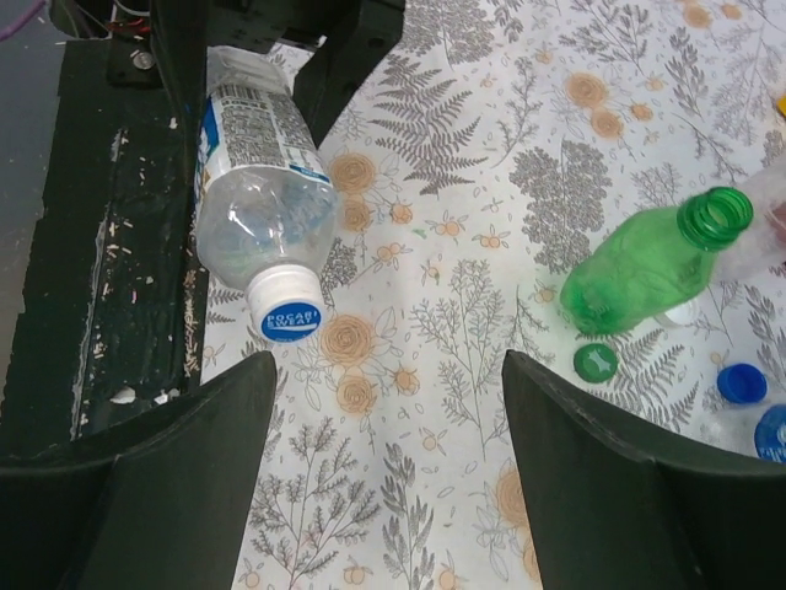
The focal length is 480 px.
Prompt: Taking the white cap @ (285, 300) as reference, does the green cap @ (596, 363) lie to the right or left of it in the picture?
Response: right

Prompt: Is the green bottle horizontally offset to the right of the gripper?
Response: yes

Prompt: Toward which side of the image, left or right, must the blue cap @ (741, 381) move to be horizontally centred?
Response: left

